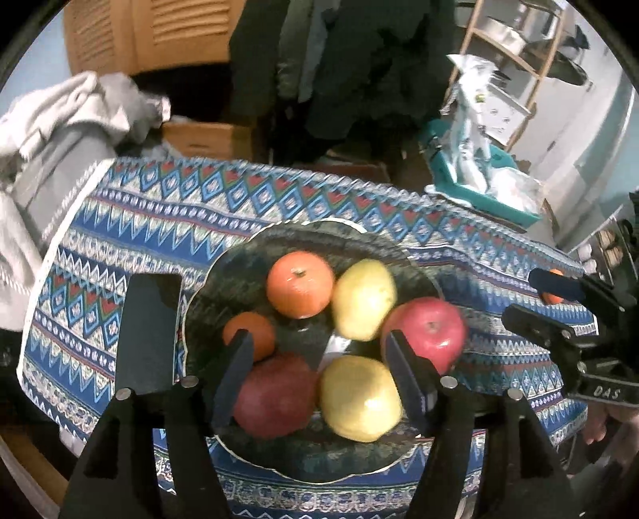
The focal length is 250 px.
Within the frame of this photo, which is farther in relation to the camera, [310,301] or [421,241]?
[421,241]

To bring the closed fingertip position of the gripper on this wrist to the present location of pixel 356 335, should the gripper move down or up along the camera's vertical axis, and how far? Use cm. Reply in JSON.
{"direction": "down", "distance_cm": 2.4}

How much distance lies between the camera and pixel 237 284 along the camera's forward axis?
0.832 ft

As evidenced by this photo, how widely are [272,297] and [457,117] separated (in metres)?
0.546

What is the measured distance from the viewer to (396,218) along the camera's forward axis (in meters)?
0.317

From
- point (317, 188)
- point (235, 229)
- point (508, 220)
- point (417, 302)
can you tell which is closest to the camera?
point (417, 302)

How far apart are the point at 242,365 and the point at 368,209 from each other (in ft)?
0.865

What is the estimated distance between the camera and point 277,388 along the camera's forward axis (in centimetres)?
16.0

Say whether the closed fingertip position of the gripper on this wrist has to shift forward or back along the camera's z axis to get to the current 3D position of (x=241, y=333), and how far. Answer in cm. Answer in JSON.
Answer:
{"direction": "back", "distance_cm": 2.1}

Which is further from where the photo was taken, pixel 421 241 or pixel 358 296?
pixel 421 241

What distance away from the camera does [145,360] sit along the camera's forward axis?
0.624 feet

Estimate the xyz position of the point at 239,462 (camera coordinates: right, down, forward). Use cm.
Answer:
(-6.9, 17.0, 15.8)

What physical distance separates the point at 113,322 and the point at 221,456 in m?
0.187

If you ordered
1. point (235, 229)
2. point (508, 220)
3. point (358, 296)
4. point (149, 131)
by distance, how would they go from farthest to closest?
point (149, 131) → point (508, 220) → point (235, 229) → point (358, 296)

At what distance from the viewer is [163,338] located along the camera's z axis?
0.676ft

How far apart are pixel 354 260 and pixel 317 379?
0.126 meters

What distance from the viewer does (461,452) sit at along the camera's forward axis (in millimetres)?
42

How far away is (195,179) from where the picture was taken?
28.3 centimetres

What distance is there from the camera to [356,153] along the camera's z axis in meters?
0.735

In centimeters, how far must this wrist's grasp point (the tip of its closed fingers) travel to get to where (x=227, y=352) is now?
5.3

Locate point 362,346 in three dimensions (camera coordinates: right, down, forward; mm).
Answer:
(45, 79, 240)

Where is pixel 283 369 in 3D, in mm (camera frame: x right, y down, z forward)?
(-26, 76, 173)

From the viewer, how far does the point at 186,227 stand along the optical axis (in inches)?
10.38

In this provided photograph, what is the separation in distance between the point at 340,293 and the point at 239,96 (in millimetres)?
480

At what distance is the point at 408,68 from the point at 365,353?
21.93 inches

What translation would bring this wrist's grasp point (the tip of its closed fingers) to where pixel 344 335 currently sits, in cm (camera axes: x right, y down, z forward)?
(2.5, 2.5, 8.7)

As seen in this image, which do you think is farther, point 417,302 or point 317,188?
point 317,188
